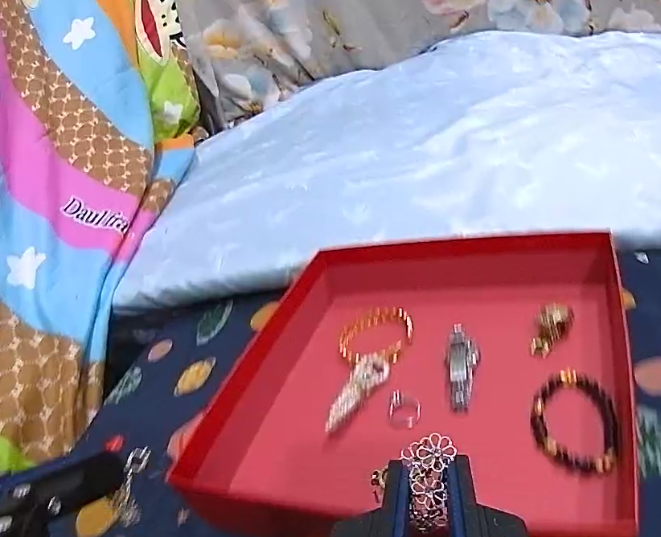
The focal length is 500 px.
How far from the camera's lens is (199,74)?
109.2 centimetres

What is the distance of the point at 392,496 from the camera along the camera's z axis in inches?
3.90

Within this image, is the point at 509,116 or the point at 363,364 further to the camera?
the point at 509,116

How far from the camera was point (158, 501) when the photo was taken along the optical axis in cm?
30.9

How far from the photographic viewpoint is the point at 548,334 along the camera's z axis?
30.8 centimetres

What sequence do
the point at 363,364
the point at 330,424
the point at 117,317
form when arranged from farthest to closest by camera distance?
the point at 117,317 → the point at 363,364 → the point at 330,424

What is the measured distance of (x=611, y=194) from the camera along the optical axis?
1.312ft

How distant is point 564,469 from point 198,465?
0.21 metres

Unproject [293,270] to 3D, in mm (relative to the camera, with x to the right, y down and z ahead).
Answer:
(-34, 1, 460)

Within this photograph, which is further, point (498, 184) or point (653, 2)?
point (653, 2)

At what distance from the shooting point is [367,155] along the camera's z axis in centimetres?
65.6

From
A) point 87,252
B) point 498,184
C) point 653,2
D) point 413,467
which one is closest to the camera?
point 413,467

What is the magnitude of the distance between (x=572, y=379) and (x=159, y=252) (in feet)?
1.61

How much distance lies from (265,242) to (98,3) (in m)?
0.70

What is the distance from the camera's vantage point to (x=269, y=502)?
21.6cm

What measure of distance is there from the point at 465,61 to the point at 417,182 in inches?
23.51

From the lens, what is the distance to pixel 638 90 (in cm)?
67.3

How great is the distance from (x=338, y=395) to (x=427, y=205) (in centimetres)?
22.0

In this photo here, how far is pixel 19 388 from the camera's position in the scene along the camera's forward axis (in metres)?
0.45

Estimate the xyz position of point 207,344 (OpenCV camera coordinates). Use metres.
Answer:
(-0.119, 0.069, 0.465)

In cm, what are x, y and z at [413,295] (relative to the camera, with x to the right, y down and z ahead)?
(6.8, 2.2, 40.7)

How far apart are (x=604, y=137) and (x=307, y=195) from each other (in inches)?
14.30

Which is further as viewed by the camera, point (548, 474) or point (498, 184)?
point (498, 184)
